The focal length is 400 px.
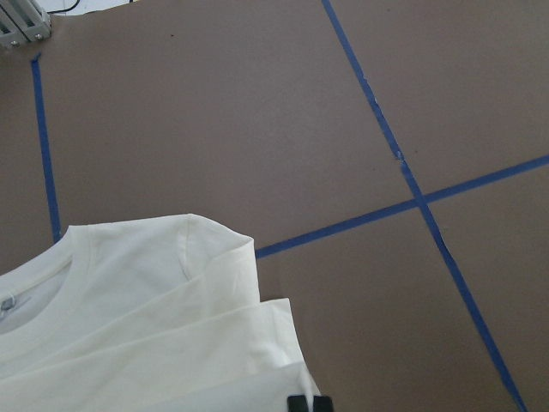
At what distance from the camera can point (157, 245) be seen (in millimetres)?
429

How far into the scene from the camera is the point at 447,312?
395mm

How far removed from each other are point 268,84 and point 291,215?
0.577 ft

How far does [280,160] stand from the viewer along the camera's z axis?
1.517ft

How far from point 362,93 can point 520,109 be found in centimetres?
18.7

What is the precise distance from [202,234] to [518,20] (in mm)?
494

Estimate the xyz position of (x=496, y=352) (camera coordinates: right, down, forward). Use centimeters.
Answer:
(21.2, 14.2, 38.0)

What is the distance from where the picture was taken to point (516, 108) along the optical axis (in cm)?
47.3

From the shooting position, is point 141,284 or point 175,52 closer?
point 141,284

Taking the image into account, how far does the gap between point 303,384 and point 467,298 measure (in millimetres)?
259

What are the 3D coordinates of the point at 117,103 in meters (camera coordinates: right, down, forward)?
(-0.199, -0.127, 0.499)

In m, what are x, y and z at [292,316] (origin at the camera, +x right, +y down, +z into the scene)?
(0.018, 0.113, 0.400)

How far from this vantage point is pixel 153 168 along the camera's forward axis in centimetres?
46.4

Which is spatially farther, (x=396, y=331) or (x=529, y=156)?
(x=529, y=156)

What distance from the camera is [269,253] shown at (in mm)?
425

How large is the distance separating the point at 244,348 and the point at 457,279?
22.7 centimetres

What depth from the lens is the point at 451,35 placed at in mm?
515

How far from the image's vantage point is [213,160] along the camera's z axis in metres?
0.466

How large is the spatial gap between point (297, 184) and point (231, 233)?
0.093m

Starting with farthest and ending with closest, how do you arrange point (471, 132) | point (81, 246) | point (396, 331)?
point (471, 132) > point (81, 246) > point (396, 331)

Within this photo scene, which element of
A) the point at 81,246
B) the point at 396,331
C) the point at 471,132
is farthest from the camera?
the point at 471,132

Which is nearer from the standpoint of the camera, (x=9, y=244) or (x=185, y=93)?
(x=9, y=244)

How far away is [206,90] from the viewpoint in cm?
50.0
